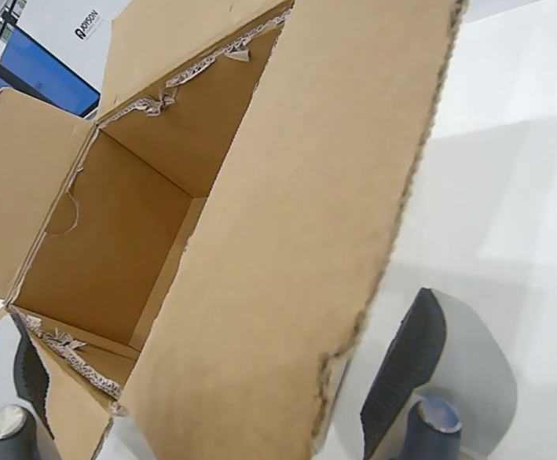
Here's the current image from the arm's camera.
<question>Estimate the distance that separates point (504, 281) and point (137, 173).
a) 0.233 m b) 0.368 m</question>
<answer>b) 0.368 m</answer>
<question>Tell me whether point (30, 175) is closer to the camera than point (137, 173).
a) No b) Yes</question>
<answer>b) Yes</answer>
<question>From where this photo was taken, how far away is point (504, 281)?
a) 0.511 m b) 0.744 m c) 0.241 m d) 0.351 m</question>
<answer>c) 0.241 m</answer>
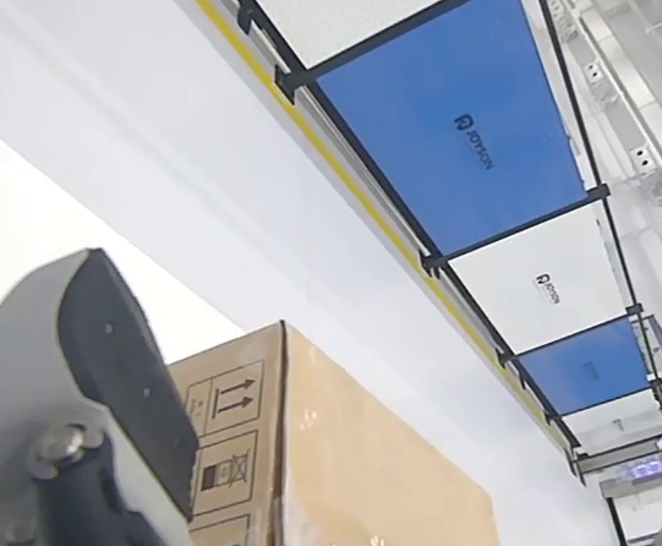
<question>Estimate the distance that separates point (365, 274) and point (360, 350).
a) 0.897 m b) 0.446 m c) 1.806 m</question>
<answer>b) 0.446 m</answer>
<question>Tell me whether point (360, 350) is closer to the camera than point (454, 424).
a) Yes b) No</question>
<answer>a) Yes</answer>
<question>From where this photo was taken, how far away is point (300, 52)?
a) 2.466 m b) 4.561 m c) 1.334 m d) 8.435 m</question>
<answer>a) 2.466 m</answer>
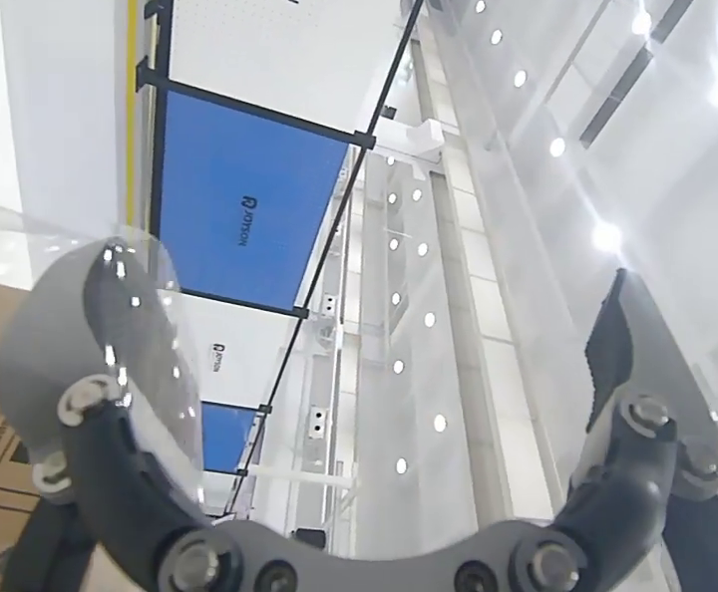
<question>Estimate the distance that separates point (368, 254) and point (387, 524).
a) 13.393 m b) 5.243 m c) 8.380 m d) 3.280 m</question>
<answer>b) 5.243 m</answer>
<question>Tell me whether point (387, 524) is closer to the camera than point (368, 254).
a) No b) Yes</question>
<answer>b) Yes</answer>
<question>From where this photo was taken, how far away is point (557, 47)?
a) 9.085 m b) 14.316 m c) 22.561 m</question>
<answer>a) 9.085 m</answer>
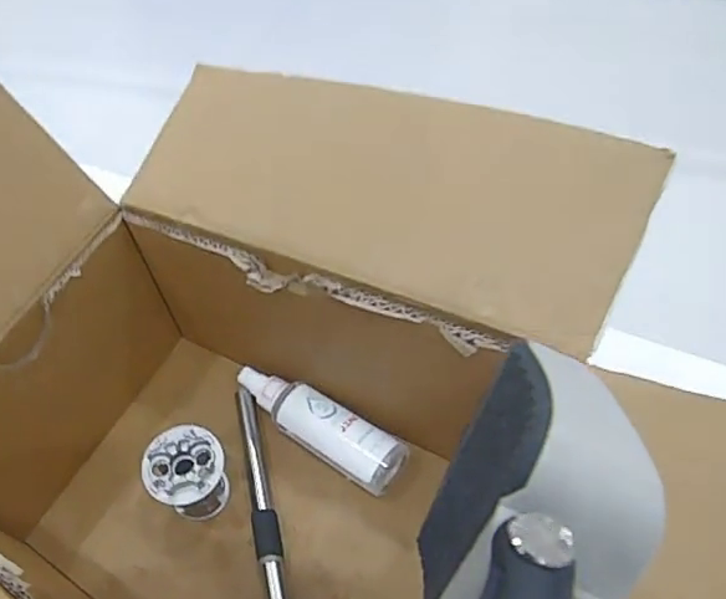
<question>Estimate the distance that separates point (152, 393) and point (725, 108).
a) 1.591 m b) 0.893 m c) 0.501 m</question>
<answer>a) 1.591 m</answer>
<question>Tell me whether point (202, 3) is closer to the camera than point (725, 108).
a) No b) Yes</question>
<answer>a) No</answer>
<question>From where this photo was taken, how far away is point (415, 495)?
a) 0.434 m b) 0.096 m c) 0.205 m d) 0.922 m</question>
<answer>a) 0.434 m</answer>
